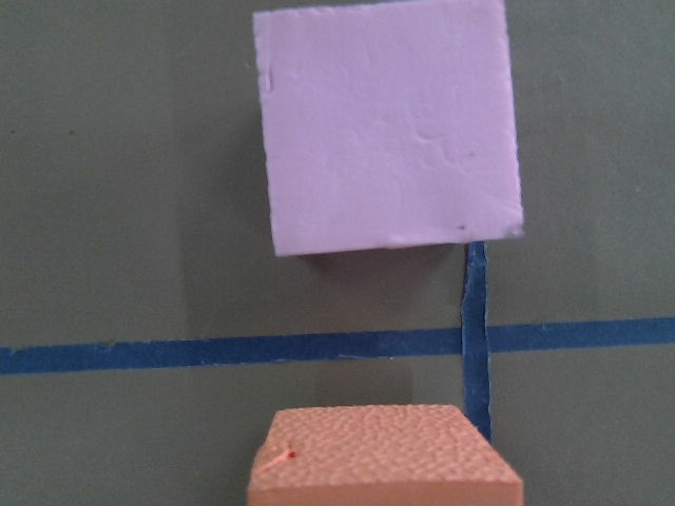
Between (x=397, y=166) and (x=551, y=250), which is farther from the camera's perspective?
(x=551, y=250)

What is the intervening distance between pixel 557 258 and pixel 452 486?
0.10 meters

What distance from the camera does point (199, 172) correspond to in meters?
0.18

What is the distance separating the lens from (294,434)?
13.5cm

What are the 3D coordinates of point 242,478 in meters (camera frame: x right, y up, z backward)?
(-0.035, -0.081, -0.178)

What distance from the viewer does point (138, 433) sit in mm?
176

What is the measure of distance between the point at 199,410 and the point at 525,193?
143 millimetres

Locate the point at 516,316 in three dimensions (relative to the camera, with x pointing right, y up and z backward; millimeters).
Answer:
(66, -23, -180)

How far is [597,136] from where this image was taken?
0.594 ft

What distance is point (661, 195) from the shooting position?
0.597ft

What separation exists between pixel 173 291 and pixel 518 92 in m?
0.14

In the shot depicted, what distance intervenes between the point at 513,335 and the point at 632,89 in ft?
0.33

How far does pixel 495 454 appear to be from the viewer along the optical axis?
120 mm

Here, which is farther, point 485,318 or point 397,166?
point 485,318

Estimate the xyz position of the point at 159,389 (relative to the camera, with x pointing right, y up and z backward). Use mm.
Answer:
(-64, -48, -176)

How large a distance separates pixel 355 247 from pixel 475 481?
59mm

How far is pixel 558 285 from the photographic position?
0.18 metres

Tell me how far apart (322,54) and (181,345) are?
0.11 metres

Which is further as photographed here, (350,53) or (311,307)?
(311,307)

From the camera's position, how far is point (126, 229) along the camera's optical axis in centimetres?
17.6

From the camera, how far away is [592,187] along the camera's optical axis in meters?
0.18
